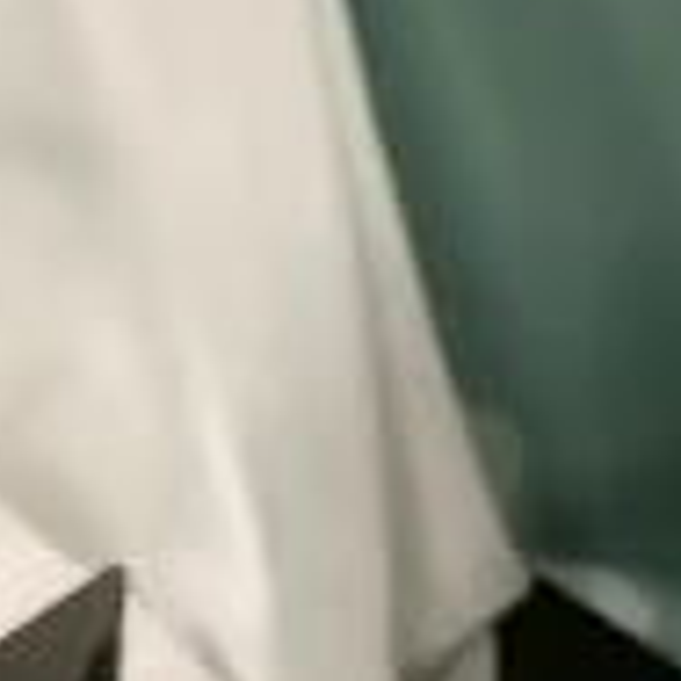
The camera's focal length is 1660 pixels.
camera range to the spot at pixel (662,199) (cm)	13.6
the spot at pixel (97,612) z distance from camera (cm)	17.8
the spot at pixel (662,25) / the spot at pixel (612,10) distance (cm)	0.4
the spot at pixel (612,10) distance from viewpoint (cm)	12.9
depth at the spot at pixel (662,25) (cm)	12.7
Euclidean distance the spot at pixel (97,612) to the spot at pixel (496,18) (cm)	8.0
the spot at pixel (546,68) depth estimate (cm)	13.6
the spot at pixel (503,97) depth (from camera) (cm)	14.1
